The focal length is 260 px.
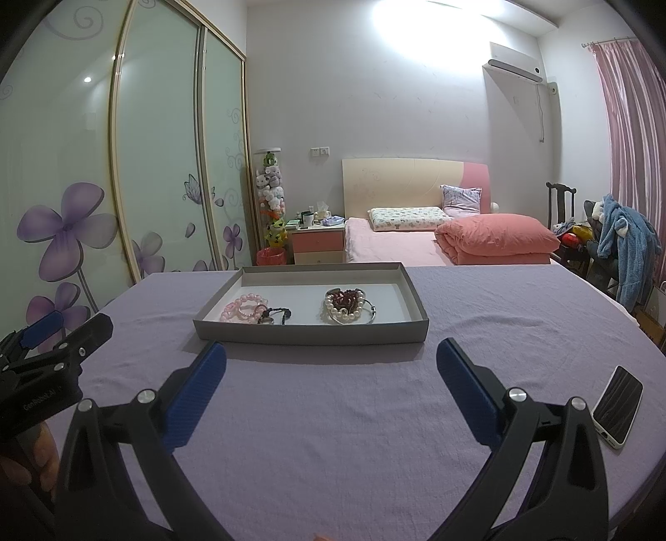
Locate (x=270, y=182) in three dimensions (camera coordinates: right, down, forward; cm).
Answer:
(-53.4, -77.4, 210.0)

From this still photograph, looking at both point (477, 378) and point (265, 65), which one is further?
point (265, 65)

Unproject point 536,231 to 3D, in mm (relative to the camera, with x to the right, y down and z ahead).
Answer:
(1149, -227, 1088)

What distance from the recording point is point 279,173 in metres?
2.110

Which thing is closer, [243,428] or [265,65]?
[243,428]

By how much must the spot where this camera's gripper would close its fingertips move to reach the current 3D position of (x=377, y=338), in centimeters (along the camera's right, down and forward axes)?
(5.6, 4.8, 18.1)

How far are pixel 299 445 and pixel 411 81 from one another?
105.35 inches

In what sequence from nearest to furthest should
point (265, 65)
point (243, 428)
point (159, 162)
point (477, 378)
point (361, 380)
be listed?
point (477, 378) < point (243, 428) < point (361, 380) < point (159, 162) < point (265, 65)

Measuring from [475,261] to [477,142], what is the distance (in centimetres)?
163.0

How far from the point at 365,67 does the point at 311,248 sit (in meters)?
1.820

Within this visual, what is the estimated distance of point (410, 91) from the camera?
6.189 ft

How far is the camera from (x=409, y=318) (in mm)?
366

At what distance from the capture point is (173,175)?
1154mm

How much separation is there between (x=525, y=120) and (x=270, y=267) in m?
3.093

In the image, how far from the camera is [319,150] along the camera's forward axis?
7.096 ft

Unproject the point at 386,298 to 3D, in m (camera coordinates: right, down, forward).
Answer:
(0.093, 0.046, 0.425)

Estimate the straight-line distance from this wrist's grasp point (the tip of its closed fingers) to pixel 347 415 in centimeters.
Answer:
13.8

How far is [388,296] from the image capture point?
0.431 metres

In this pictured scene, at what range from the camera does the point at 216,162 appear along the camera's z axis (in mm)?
1604

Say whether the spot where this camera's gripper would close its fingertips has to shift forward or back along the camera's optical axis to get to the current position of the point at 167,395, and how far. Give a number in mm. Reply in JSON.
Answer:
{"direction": "back", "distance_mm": 67}

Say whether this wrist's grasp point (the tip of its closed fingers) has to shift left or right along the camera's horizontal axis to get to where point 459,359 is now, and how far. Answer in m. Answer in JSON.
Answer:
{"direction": "right", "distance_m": 0.047}

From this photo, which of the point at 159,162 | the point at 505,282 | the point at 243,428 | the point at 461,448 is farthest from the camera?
the point at 159,162

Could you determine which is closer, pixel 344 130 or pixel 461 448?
pixel 461 448

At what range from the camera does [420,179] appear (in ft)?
7.019

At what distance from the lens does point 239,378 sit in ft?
0.886

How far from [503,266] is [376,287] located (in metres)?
0.339

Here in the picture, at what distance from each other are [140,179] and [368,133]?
1.897m
